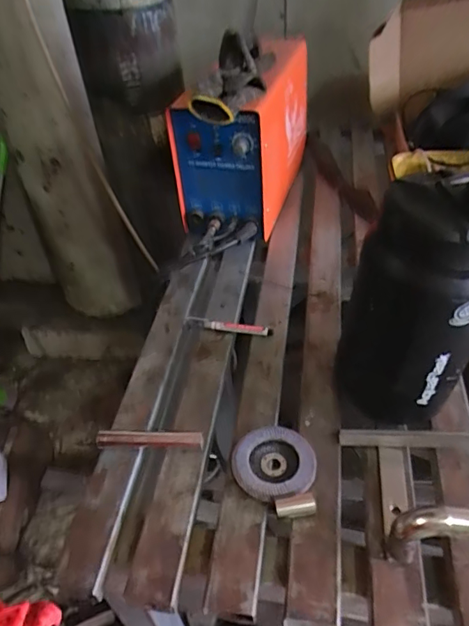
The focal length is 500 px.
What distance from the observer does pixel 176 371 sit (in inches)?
27.84

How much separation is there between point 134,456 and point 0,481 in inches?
36.06

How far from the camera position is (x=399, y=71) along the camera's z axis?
1.042 meters

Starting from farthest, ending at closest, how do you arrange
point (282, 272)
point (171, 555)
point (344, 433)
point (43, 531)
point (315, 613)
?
1. point (43, 531)
2. point (282, 272)
3. point (344, 433)
4. point (171, 555)
5. point (315, 613)

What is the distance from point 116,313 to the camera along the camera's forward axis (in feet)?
5.445

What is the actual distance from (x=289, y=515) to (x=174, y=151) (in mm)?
598

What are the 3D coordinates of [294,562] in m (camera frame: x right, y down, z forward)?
(0.057, 0.237, 0.473)

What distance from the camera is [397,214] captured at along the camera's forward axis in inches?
17.76

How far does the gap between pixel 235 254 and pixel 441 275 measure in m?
0.417

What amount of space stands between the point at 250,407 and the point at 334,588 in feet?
0.738

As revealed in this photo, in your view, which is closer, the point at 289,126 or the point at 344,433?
the point at 344,433

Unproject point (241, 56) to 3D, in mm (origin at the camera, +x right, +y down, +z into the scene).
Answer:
(11, -384, 752)

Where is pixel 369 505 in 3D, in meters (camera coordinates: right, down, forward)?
(0.139, 0.198, 0.515)

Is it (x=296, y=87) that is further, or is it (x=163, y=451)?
(x=296, y=87)

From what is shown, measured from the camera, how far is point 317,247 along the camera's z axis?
0.839 metres

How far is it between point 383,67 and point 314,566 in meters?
0.943

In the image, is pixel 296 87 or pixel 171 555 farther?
pixel 296 87

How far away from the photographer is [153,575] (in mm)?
478

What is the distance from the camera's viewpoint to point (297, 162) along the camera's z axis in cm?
98.1

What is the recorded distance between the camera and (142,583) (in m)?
0.473

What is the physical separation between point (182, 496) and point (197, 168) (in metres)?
0.515

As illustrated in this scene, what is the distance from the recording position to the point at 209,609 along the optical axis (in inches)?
17.88

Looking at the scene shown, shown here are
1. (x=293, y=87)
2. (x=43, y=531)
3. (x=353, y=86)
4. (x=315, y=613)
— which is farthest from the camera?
(x=43, y=531)
